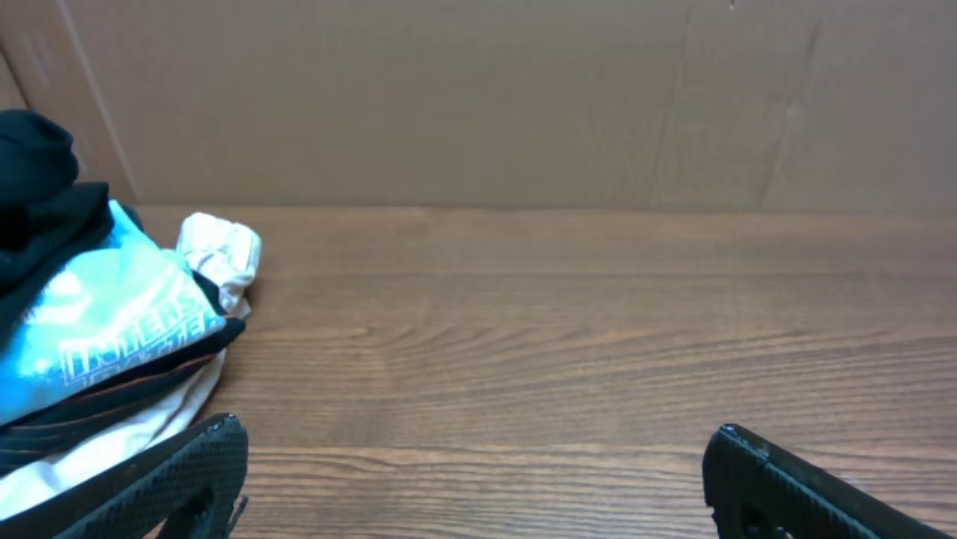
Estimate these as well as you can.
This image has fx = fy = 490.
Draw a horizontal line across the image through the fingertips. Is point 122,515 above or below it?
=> Below.
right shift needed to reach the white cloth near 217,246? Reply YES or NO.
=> NO
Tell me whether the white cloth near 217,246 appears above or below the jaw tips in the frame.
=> Above.
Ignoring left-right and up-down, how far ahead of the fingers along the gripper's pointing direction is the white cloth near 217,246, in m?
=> About 0.284 m.
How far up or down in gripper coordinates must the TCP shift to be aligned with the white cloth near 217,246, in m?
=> Down by 0.080 m.
